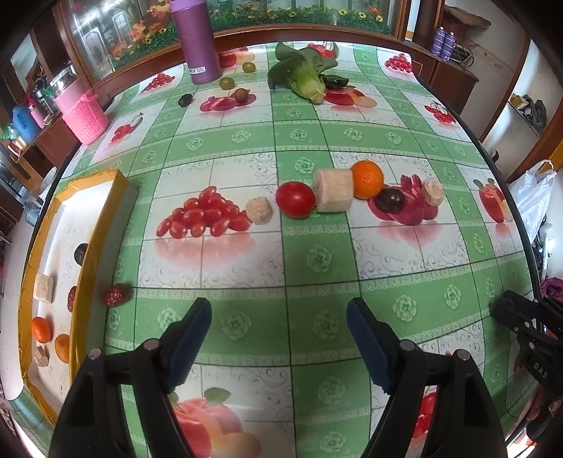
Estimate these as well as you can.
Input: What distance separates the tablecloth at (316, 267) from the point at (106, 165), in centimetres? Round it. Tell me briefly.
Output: The tablecloth at (316, 267) and the point at (106, 165) sit about 33 centimeters from each other.
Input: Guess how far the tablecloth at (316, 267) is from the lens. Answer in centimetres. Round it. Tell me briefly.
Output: In camera coordinates, the tablecloth at (316, 267) has a depth of 17 centimeters.
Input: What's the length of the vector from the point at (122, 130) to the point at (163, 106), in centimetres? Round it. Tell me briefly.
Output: As the crow flies, the point at (122, 130) to the point at (163, 106) is 9 centimeters.
